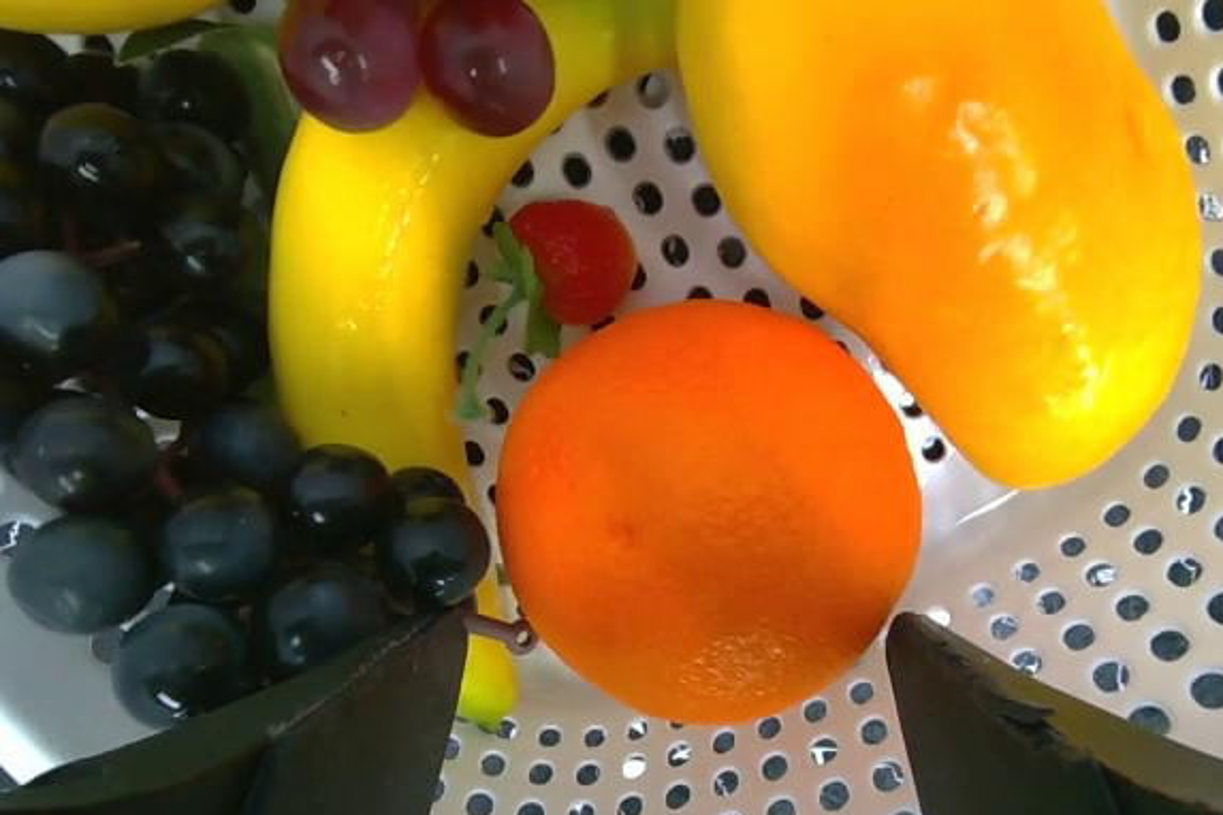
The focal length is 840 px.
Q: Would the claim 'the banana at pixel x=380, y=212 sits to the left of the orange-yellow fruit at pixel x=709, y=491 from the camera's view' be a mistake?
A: no
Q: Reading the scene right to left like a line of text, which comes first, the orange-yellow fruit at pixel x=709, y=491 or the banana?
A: the orange-yellow fruit
